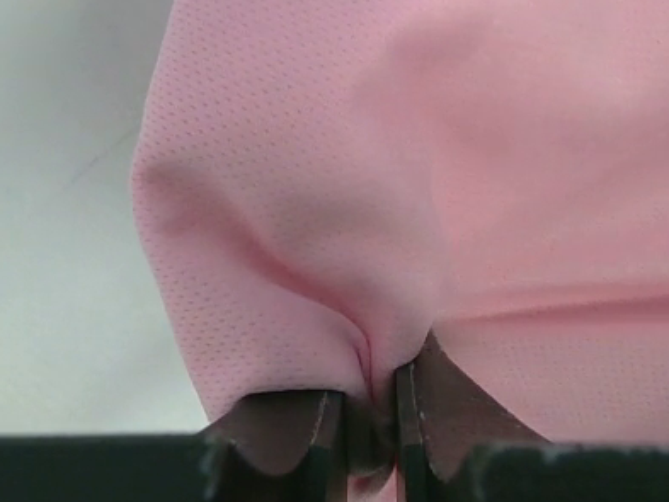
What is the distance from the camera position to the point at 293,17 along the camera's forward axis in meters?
0.098

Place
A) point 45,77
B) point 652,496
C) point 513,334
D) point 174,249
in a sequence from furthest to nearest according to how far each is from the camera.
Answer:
1. point 45,77
2. point 513,334
3. point 174,249
4. point 652,496

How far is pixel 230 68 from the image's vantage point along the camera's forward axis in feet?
0.316

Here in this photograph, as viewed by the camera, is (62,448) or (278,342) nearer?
(62,448)

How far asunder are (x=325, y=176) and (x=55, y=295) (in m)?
0.179

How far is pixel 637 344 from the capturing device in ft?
0.449

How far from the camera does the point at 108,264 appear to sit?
9.59 inches

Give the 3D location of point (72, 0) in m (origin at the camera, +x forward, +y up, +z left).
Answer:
(0.210, 0.078, 0.081)

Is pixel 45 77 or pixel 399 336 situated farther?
pixel 45 77

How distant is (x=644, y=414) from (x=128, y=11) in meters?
0.186

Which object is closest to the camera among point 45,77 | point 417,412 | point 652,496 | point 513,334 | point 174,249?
point 652,496

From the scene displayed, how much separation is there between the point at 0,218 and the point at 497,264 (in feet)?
0.595

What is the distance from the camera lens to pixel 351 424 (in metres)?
0.103

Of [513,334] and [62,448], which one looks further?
[513,334]

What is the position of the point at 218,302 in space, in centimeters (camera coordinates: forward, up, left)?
(10.7, -0.8, 1.8)

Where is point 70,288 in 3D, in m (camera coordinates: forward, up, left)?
(0.247, -0.013, 0.094)

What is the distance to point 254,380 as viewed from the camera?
104 mm

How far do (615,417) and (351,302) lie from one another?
6.8 centimetres

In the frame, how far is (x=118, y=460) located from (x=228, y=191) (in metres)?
0.069

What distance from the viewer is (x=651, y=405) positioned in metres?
0.138

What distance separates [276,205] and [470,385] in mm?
39

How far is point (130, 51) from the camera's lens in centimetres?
21.6

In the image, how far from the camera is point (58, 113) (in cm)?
22.3
